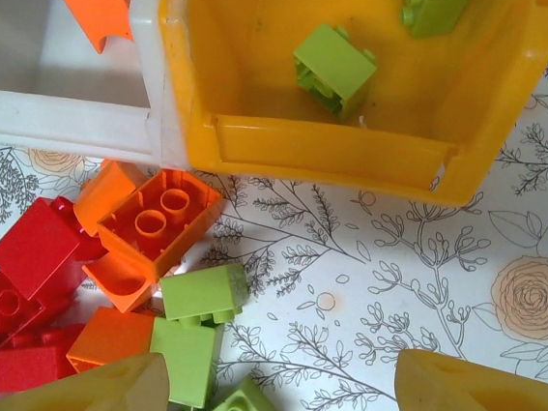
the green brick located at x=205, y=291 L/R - left
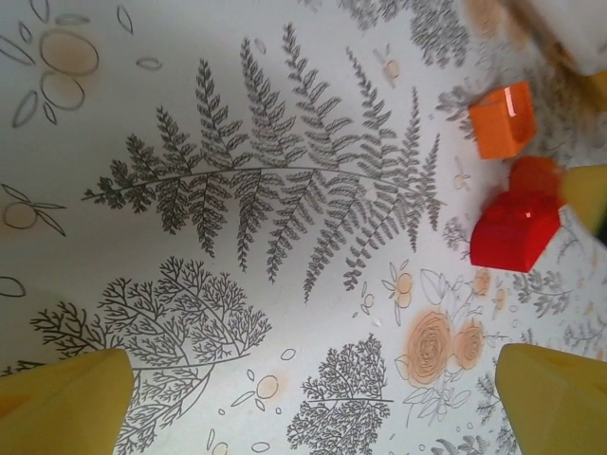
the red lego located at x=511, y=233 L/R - right
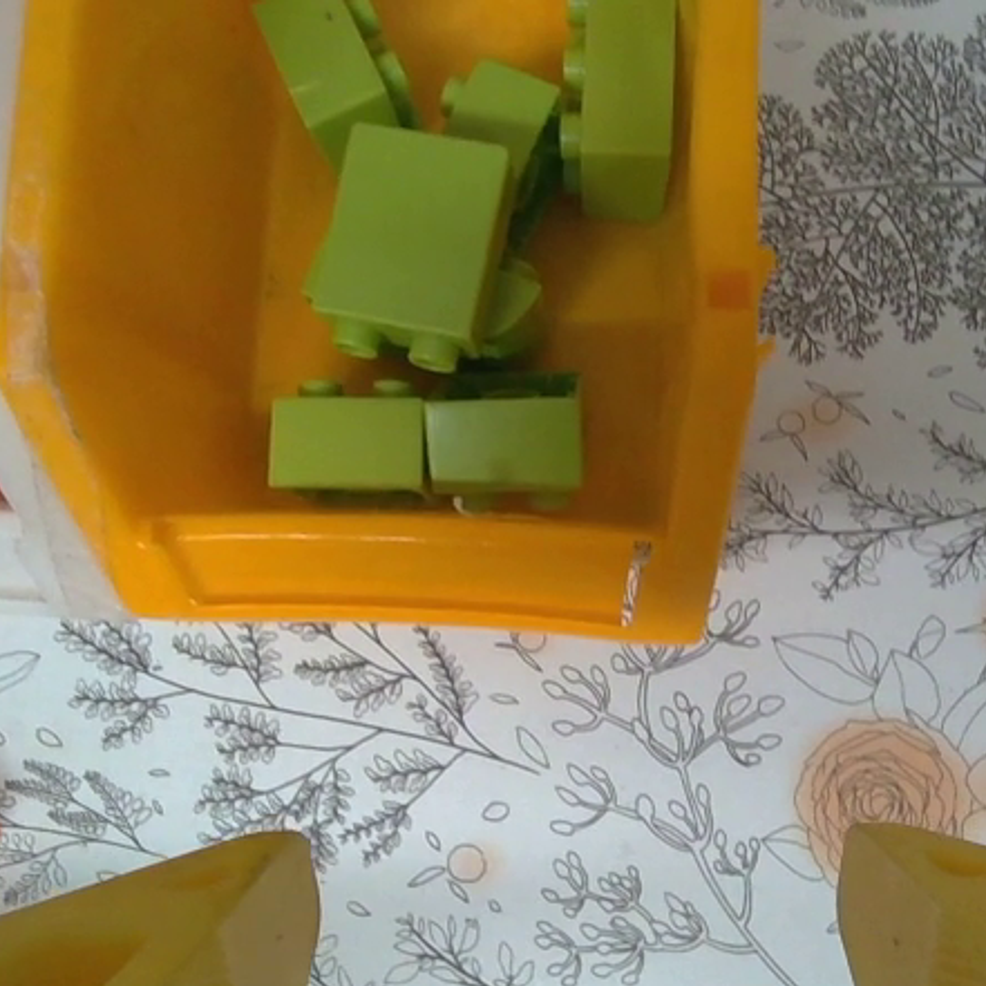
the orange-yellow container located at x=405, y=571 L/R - left
